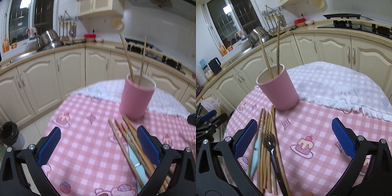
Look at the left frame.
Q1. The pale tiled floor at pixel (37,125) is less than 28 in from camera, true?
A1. No

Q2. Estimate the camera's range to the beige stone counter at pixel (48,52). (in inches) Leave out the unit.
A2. 31

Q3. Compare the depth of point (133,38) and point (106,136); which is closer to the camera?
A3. point (106,136)

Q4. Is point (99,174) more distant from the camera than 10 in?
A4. No

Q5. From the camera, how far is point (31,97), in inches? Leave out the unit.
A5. 33

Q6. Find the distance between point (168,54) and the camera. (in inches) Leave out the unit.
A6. 34

